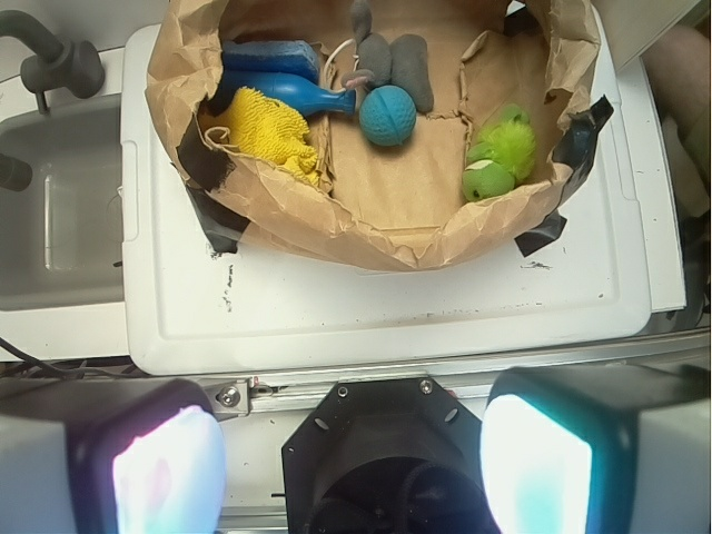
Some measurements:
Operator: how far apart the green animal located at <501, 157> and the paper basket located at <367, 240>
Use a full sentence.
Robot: The green animal located at <501, 157> and the paper basket located at <367, 240> are 0.14 m apart.
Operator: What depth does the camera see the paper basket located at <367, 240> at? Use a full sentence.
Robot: From the look of it, the paper basket located at <367, 240> is 0.15 m from the camera.
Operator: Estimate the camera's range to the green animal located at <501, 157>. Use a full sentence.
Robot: The camera is separated from the green animal located at <501, 157> by 0.24 m.
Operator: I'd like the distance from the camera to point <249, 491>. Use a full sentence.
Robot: In camera coordinates, point <249, 491> has a depth of 0.28 m.
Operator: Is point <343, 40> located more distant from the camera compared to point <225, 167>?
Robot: yes
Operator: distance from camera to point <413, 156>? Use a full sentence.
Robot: The camera is separated from point <413, 156> by 0.28 m.
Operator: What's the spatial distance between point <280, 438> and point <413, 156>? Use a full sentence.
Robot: As the crow flies, point <280, 438> to point <413, 156> is 0.24 m.
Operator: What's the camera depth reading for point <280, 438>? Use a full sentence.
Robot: From the lens, point <280, 438> is about 0.28 m away.
